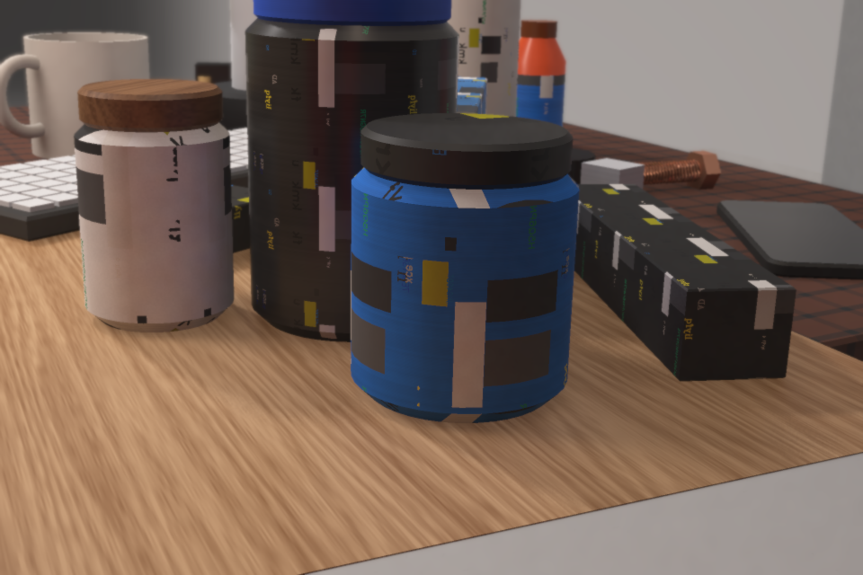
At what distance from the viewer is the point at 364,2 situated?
0.435 metres

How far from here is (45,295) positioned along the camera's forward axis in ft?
1.734

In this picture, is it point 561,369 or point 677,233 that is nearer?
point 561,369

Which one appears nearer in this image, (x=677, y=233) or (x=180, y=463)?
(x=180, y=463)

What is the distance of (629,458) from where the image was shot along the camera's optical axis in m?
0.374

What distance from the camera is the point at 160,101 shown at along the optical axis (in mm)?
452

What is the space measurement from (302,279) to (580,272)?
16.9 cm

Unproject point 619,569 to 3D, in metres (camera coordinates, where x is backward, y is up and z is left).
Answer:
(-2.131, -0.527, -0.352)

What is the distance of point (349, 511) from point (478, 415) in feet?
0.243

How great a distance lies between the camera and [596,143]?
98.4 cm

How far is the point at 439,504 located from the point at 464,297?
7.3cm

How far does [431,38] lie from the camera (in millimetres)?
449

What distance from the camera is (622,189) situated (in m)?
0.609

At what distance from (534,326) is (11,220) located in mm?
355

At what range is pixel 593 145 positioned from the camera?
3.184ft

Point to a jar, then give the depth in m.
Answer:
[462, 265], 0.375 m

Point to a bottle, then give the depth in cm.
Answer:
[540, 73], 92.2 cm

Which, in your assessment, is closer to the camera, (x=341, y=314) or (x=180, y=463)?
(x=180, y=463)

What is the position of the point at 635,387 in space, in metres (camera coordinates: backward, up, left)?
(-0.434, -0.038, -0.078)
